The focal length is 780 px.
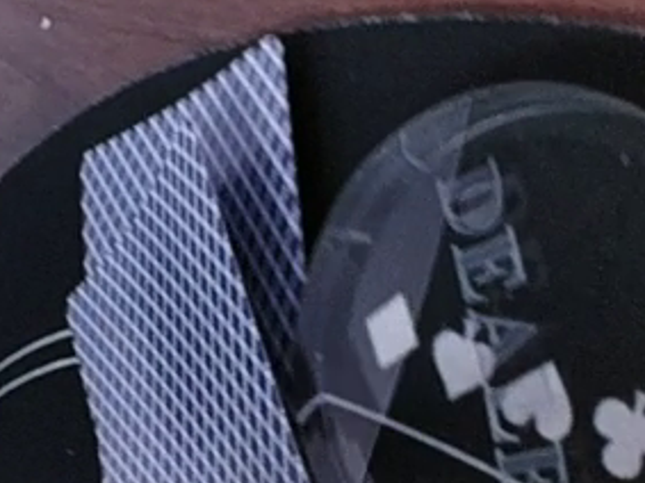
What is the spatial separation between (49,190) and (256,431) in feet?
0.28

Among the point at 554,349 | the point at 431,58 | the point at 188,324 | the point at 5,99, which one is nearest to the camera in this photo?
the point at 554,349

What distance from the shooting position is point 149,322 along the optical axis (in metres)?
0.13

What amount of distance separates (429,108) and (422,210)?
0.02 metres

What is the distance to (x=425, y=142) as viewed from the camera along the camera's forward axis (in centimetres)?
8.9

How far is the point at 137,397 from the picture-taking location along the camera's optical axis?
0.437 ft

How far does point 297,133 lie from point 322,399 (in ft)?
0.13

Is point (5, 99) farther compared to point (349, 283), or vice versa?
point (5, 99)

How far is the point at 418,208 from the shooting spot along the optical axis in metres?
0.09

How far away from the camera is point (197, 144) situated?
126mm

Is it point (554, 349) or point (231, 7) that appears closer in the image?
point (554, 349)

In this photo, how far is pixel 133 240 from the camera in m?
0.14

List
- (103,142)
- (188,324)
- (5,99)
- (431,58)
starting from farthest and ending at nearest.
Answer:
(5,99), (103,142), (188,324), (431,58)

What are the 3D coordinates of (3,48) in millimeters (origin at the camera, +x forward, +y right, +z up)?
(198, -88, 54)

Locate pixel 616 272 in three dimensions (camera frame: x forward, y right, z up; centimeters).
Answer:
(7.4, 3.0, -0.3)

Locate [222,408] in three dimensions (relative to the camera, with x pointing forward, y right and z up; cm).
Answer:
(11.6, -1.5, -2.6)

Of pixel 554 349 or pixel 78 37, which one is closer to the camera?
pixel 554 349

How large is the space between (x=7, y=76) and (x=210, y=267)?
111 mm

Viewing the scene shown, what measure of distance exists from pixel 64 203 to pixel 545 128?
0.370 feet

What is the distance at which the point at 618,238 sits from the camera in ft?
0.24

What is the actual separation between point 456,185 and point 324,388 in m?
0.03

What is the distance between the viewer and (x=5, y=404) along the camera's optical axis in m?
0.17

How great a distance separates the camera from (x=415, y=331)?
0.09 metres
